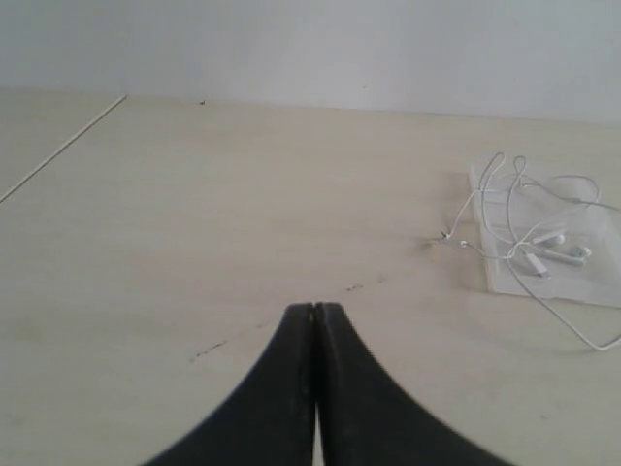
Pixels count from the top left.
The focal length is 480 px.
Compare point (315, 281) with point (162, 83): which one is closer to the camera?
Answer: Point (315, 281)
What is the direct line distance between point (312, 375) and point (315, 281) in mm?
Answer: 300 mm
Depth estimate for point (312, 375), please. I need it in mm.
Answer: 95 mm
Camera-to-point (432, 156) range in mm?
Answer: 566 mm
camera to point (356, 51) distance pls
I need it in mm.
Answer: 634 mm
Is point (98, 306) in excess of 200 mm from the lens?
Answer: Yes
